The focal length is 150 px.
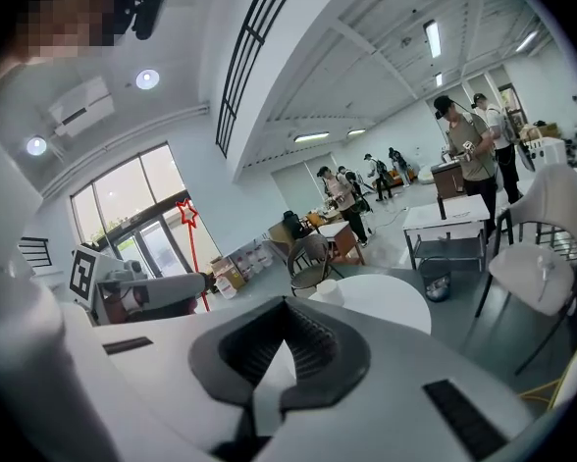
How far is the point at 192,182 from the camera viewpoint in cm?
352.8

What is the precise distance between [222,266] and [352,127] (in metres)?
6.021

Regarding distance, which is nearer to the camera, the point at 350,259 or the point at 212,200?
the point at 350,259

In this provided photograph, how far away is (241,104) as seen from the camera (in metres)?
1.890

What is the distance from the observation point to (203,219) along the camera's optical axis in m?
3.651

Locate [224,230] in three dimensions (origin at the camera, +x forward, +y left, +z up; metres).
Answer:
(3.857, 1.757, 0.019)

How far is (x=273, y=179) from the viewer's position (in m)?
4.604

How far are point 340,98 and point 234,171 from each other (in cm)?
303.4

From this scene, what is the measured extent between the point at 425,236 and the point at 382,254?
87.9cm

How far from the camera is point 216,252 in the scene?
3.891m

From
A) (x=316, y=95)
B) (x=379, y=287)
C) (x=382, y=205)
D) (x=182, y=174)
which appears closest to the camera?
(x=379, y=287)

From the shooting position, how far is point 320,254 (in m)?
1.524

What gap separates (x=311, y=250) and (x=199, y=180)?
3718 mm

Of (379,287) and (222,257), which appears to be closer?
(379,287)

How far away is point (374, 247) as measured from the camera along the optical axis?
2.480m

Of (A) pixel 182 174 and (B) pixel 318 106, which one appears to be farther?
(A) pixel 182 174

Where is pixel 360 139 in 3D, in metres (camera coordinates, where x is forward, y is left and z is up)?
(5.084, -2.958, 3.700)

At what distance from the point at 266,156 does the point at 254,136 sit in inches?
78.74

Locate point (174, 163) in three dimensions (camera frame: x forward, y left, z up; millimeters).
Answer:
(3433, 3345, 1950)

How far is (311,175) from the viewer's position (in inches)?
208.95

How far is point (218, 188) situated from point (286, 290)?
127.93 inches

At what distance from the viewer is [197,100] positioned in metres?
2.968

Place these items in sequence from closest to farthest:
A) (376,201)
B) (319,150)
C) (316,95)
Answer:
1. (316,95)
2. (376,201)
3. (319,150)
